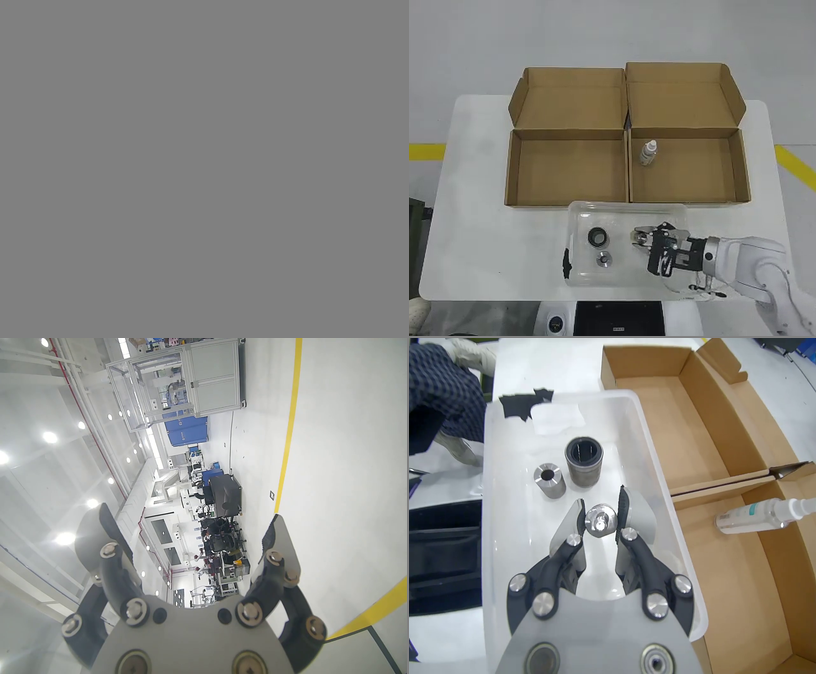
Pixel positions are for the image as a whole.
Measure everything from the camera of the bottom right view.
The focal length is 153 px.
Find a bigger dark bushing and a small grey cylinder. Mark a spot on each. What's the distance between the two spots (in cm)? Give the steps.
Bigger dark bushing: at (584, 465), depth ≈ 20.0 cm
Small grey cylinder: at (550, 481), depth ≈ 21.2 cm
Difference in the image plane ≈ 5.2 cm
Depth difference = 21.2 - 20.0 = 1.2 cm
Total distance = √(difference in the image plane² + depth difference²) = √(5.2² + 1.2²) = 5.3 cm
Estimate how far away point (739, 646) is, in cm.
20.7
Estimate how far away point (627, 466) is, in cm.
27.0
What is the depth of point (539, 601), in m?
0.06
